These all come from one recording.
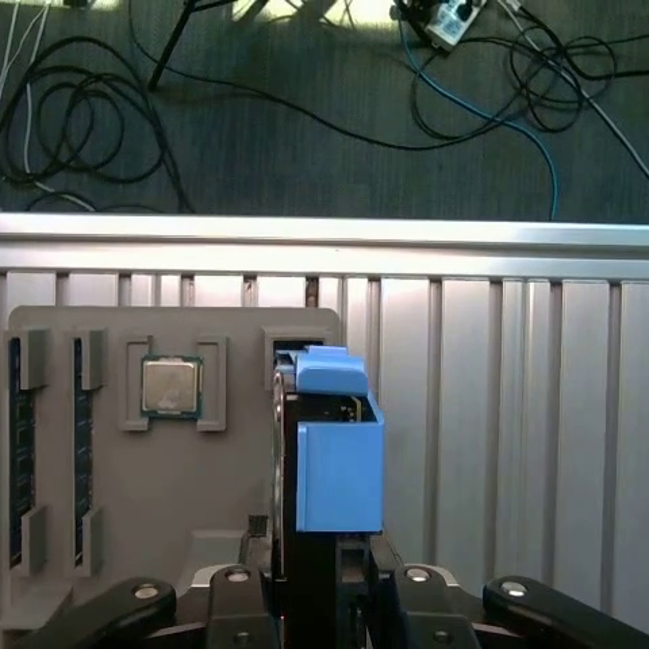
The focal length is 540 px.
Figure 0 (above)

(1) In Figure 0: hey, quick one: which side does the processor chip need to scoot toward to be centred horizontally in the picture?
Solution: Right.
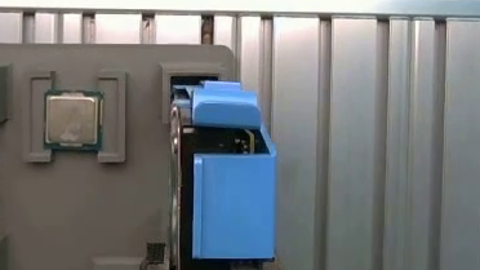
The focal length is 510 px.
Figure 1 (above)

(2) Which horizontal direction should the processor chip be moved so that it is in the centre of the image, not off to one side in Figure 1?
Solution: Right.
